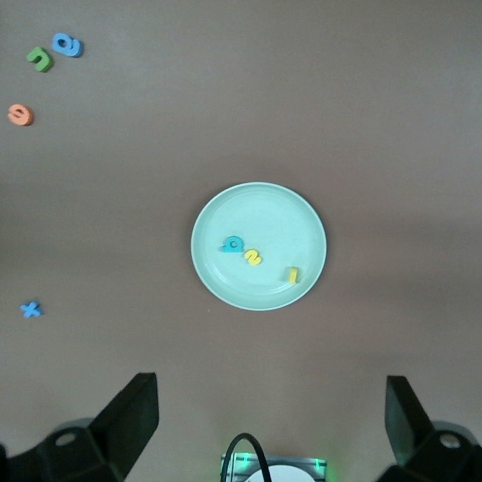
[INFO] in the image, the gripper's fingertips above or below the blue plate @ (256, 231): Below.
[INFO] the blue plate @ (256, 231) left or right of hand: Left.
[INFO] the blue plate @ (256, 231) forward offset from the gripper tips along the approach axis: 42.6 centimetres.
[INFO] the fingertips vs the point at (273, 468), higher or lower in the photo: Higher.
